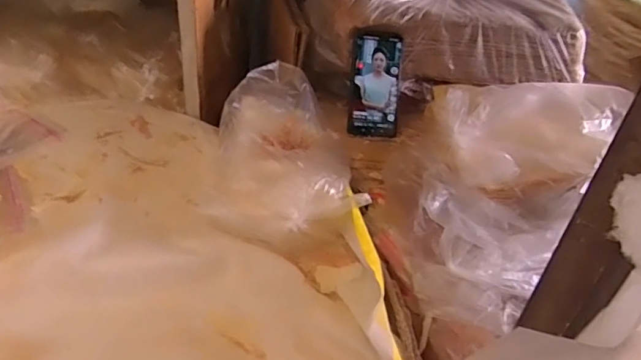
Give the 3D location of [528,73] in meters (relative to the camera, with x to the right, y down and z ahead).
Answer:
(0.347, -0.177, 0.804)

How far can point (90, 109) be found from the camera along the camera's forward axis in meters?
0.79

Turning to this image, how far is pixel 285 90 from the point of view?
0.71 meters

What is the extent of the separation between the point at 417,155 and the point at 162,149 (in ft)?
1.22

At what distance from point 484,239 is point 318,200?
7.19 inches

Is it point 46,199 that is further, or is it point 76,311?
point 46,199

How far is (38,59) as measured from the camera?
79.9cm

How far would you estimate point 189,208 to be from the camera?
23.61 inches

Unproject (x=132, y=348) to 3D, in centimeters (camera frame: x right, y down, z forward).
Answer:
(-17.8, 16.0, 45.9)

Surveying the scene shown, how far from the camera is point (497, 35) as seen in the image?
75.5 cm

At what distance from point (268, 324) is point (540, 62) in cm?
61.7

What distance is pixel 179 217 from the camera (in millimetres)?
584

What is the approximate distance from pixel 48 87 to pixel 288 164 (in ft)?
1.65

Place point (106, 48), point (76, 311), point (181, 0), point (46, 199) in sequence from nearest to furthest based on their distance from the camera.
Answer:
point (76, 311), point (46, 199), point (181, 0), point (106, 48)

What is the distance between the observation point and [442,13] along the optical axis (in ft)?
2.43

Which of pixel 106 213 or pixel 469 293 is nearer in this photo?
pixel 469 293

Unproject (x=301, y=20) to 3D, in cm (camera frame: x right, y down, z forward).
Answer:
(-3.0, -25.9, 78.2)

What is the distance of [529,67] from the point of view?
79.9cm

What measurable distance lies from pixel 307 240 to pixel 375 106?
271 millimetres

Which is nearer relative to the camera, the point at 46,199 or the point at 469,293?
the point at 469,293

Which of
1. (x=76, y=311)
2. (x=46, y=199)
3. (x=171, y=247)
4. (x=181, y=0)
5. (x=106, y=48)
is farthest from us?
(x=106, y=48)

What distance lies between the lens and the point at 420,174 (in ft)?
2.11

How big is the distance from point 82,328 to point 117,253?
0.292 feet
